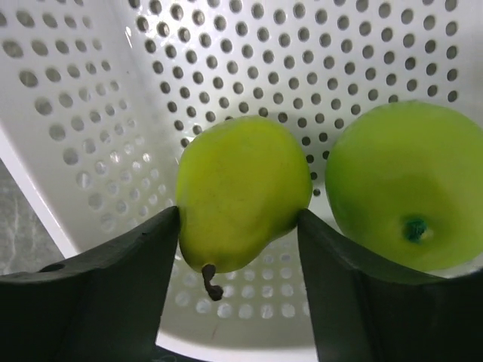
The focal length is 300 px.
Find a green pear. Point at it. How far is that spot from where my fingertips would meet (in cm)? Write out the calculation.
Where the fingertips would meet: pixel (236, 216), depth ≈ 14.9 cm
Green pear: pixel (241, 173), depth ≈ 12.4 cm
Forward = object depth − fingertip depth = 12.4 − 14.9 = -2.5 cm
Right of the fingertips ≈ 0.3 cm
Down from the fingertips ≈ -2.1 cm
Distance = √(forward² + right² + down²) = √((-2.5)² + 0.3² + (-2.1)²) = 3.3 cm
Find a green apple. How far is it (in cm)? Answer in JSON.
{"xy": [407, 188], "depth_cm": 11.8}
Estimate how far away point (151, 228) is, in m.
0.114
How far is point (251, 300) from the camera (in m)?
0.162
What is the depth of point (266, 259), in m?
0.184
